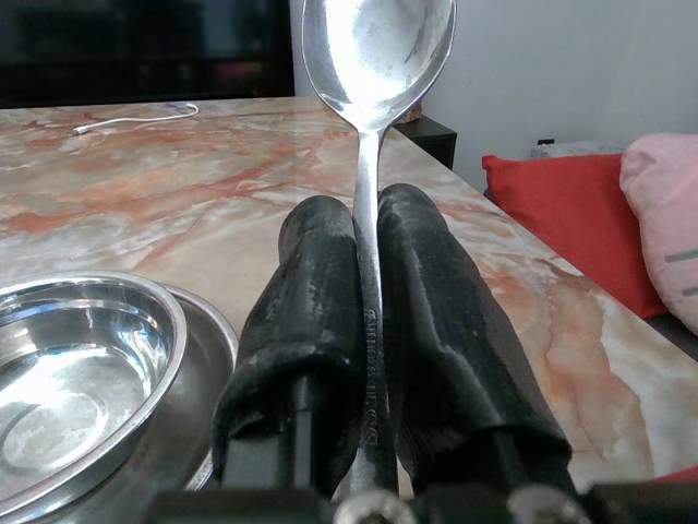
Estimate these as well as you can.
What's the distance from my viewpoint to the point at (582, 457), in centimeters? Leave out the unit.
22.0
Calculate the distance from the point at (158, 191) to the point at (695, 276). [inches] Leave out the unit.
27.8
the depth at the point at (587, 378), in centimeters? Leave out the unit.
26.4
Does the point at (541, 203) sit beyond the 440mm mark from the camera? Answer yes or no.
Yes
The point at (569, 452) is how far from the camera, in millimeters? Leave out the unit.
68
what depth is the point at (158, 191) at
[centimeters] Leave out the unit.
48.3
